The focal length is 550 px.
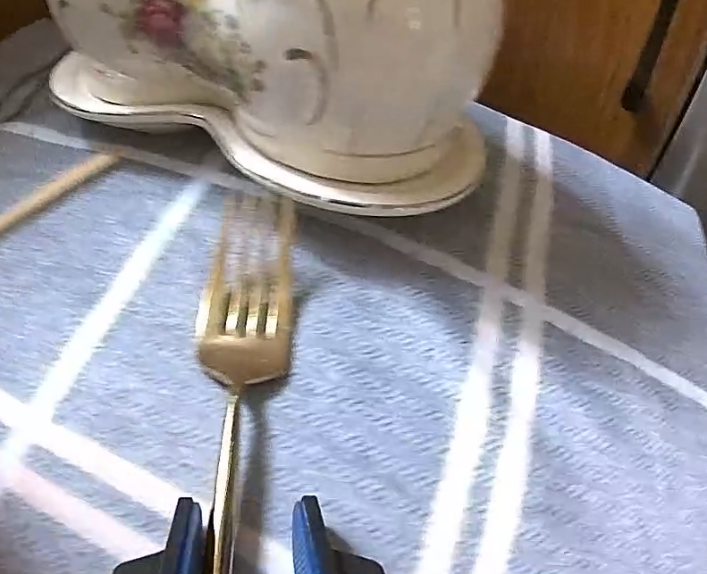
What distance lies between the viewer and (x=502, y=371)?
0.162m

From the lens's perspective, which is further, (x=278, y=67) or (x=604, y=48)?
(x=604, y=48)

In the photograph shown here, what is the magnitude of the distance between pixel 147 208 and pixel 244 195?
3.5cm

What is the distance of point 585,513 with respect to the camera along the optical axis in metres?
0.136

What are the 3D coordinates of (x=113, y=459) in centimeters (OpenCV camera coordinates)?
(-6.0, 4.3, 12.4)

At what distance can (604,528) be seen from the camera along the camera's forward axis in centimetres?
13.4

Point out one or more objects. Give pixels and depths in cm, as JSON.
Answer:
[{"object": "holder", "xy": [293, 23], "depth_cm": 13.0}, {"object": "gold fork", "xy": [247, 333], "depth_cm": 14.9}]

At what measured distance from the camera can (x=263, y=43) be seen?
138 mm

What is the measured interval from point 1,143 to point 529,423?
0.238 m

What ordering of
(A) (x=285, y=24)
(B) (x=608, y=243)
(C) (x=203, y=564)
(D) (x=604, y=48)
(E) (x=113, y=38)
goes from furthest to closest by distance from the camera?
(D) (x=604, y=48) > (B) (x=608, y=243) > (E) (x=113, y=38) > (A) (x=285, y=24) > (C) (x=203, y=564)

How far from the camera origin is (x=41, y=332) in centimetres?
14.5

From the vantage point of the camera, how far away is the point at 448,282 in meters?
0.183

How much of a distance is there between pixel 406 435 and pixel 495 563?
0.042 metres

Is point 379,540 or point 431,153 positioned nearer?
point 379,540

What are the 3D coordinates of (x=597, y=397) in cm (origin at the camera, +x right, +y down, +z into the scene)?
(8.0, 3.2, 16.2)

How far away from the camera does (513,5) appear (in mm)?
323

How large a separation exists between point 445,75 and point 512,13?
0.771 feet

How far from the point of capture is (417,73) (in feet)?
0.467
